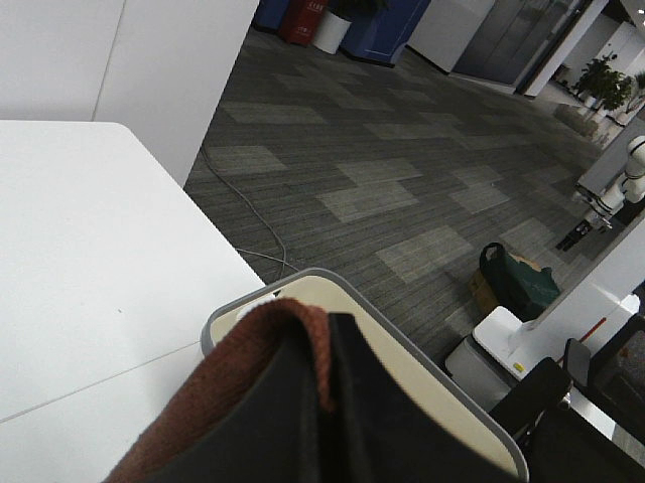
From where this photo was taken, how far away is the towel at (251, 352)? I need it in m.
approx. 0.116 m
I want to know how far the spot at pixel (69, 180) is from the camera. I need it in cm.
approx. 91.5 cm
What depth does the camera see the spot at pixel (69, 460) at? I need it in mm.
approx. 556 mm
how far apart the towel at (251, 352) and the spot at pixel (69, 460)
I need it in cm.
approx. 56.5 cm
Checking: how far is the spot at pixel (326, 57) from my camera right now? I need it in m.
approx. 5.538 m
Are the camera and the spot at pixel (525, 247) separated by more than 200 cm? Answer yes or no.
yes
